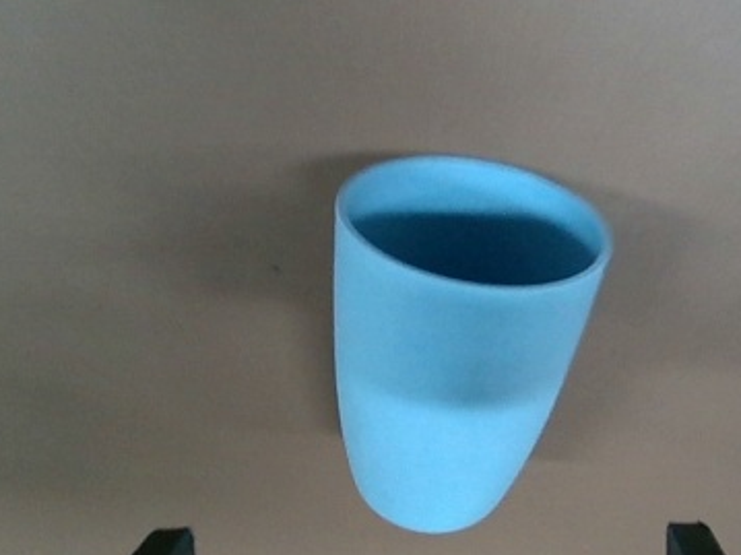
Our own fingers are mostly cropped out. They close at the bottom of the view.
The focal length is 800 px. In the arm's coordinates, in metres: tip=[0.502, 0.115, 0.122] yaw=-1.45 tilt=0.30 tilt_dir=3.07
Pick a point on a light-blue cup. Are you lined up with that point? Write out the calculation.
Light-blue cup: at (469, 260)
Spot straight below the gripper: (457, 378)
Offset right in the picture ≈ -0.001 m
Offset up in the picture ≈ 0.009 m
Picture right, in the arm's axes = (cos(yaw), sin(yaw)) = (cos(-1.45), sin(-1.45)) = (0.121, -0.993)
Picture up, in the arm's axes = (-sin(yaw), cos(yaw)) = (0.993, 0.121)
Move = offset right * picture right + offset up * picture up = -0.001 * (0.121, -0.993) + 0.009 * (0.993, 0.121) = (0.009, 0.002) m
Goal = tip + move = (0.502, 0.115) + (0.009, 0.002) = (0.511, 0.117) m
Distance to move = sqrt(0.009^2 + 0.002^2) = 0.009 m
Lined up (within 0.02 m)? 0.009 < 0.02, so yes
